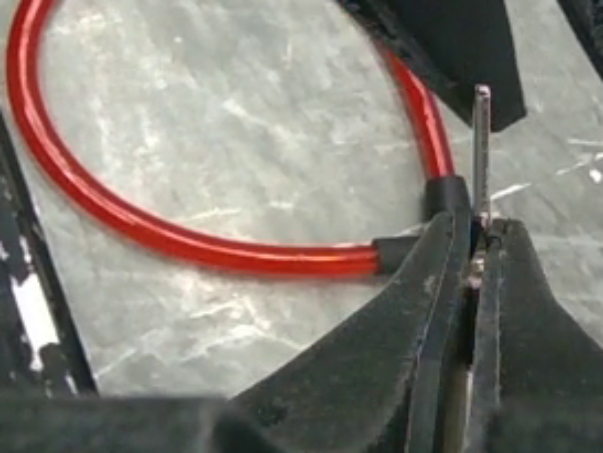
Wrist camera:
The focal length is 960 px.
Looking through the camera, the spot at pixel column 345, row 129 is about 0.470 m away.
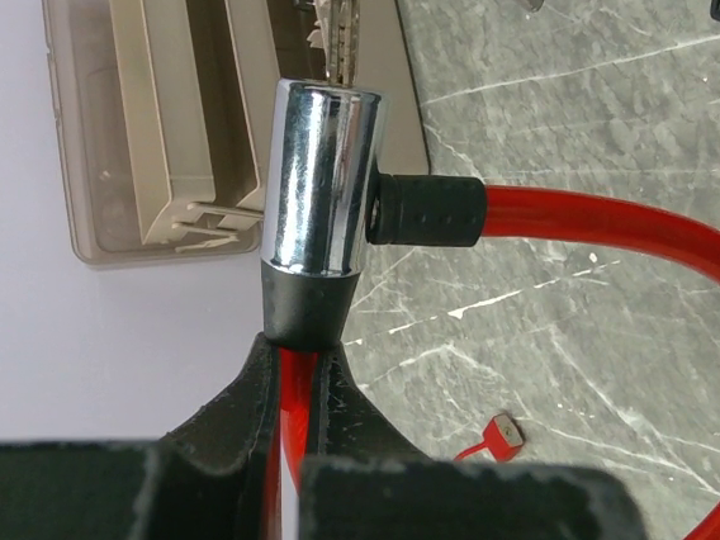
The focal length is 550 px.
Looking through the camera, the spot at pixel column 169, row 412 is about 0.671 m away.
